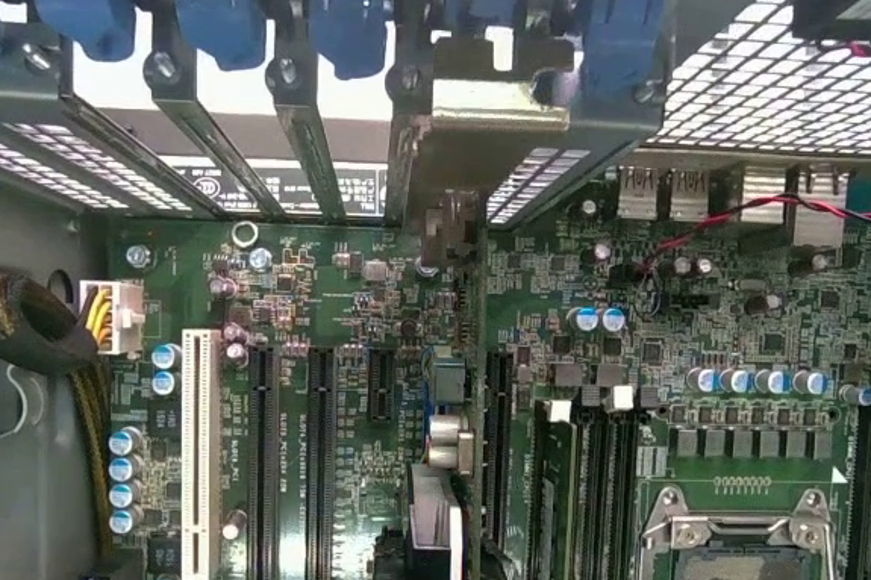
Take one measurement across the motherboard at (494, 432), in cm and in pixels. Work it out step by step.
True size ≈ 27.5 cm
Endpoints: (112, 409), (856, 454)
Size in pixels = √((856 − 112)² + (454 − 409)²) = 745 px
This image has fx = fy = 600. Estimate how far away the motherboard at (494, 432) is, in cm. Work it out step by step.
Depth = focal length × true size ÷ size in pixels = 600 × 27.5 ÷ 745 = 22.1 cm
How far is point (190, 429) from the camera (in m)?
0.20
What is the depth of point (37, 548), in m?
0.18
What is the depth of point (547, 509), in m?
0.22
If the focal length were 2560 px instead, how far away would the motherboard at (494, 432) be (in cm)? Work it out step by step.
Depth = focal length × true size ÷ size in pixels = 2560 × 27.5 ÷ 745 = 94.5 cm
